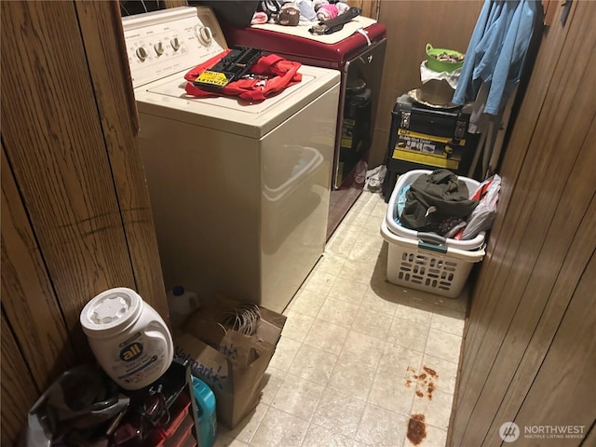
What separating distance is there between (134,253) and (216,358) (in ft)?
1.77

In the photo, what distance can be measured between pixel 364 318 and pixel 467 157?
44.5 inches

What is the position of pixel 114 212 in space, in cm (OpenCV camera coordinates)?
(-38, -2, 92)

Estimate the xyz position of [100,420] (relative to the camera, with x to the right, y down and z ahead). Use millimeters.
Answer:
(-388, 386, 867)

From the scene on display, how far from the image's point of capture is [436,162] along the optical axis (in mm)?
2514

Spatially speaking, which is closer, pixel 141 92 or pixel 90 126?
pixel 90 126

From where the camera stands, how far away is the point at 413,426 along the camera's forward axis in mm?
1523

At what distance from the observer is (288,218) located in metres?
1.71

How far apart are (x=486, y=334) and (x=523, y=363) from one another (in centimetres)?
49

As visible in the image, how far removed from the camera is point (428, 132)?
2477 mm

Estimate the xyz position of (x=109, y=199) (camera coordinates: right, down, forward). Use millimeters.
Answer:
(-381, -48, 895)

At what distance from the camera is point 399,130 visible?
99.7 inches

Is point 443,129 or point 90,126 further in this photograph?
point 443,129

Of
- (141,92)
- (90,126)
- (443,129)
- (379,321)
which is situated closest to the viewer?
(90,126)

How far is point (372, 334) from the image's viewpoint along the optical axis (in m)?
1.88

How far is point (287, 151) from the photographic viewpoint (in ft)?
4.98

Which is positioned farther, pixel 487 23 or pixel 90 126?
pixel 487 23

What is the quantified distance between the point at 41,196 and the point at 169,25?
1.20 meters

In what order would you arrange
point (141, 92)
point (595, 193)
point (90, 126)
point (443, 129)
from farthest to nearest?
point (443, 129) > point (141, 92) > point (90, 126) > point (595, 193)

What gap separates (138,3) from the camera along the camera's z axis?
1.74m

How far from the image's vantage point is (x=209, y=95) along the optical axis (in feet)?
4.89

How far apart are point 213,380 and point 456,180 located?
143 centimetres

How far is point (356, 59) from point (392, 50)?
28.3 inches
